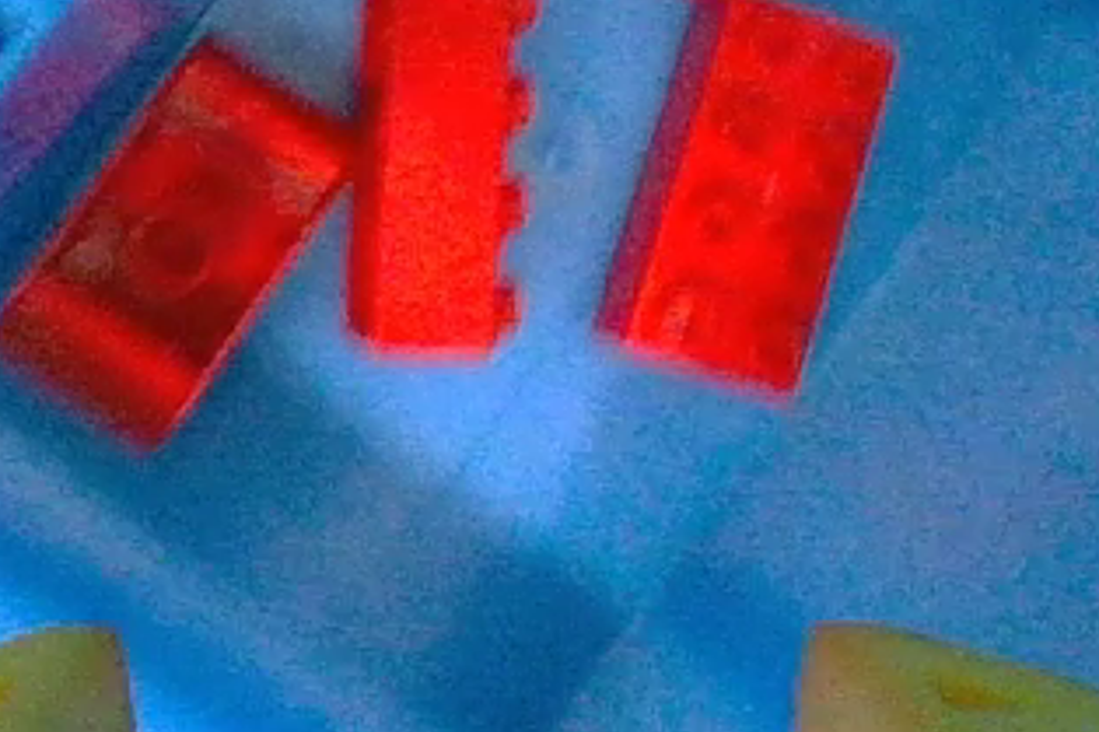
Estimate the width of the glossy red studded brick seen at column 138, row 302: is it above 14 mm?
Yep
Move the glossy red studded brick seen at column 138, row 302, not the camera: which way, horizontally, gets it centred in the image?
Right
